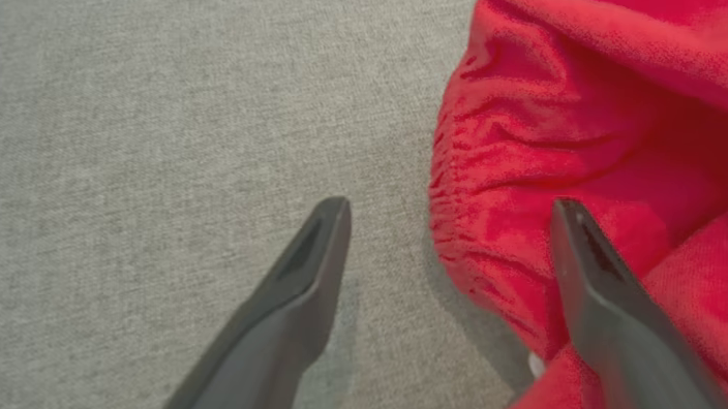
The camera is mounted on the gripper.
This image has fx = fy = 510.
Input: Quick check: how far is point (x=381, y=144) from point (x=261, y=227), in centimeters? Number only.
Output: 4.5
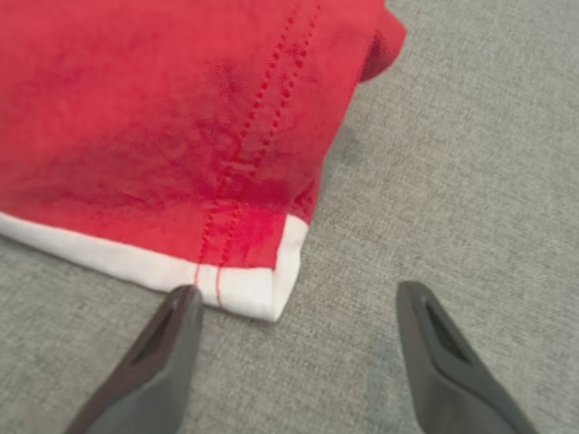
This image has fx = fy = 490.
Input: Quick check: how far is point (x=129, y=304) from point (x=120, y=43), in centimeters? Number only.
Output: 5.6
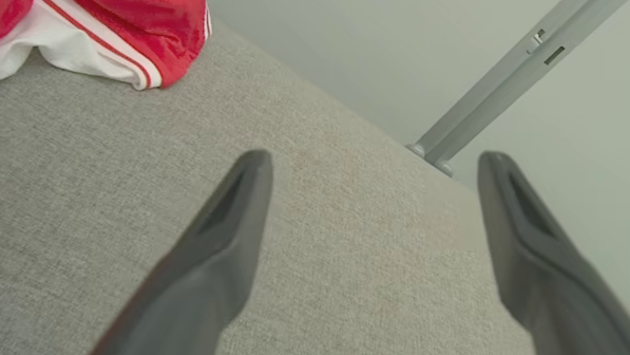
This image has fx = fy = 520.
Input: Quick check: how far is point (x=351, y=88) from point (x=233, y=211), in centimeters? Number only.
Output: 71.3
